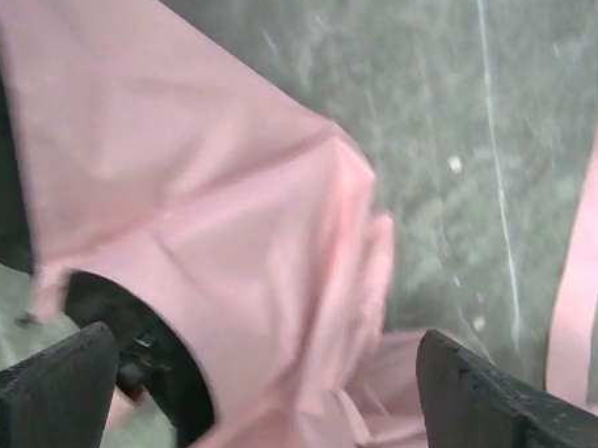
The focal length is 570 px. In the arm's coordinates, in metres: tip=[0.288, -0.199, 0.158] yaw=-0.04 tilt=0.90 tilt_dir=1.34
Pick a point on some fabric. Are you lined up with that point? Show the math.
Fabric: at (259, 212)
Where the gripper would land if it went straight down: (243, 319)
Gap right in the picture ≈ 0.008 m
Gap up in the picture ≈ 0.036 m
Picture right, in the arm's axes = (cos(yaw), sin(yaw)) = (cos(-0.04), sin(-0.04)) = (0.999, -0.040)
Picture up, in the arm's axes = (-sin(yaw), cos(yaw)) = (0.040, 0.999)
Move = gap right × picture right + gap up × picture up = 0.008 × (0.999, -0.040) + 0.036 × (0.040, 0.999) = (0.009, 0.036) m
New position = tip + move = (0.288, -0.199) + (0.009, 0.036) = (0.297, -0.163) m
Distance to move = √(0.009² + 0.036²) = 0.037 m
Lined up (within 0.02 m)? 0.037 ≥ 0.02, so no
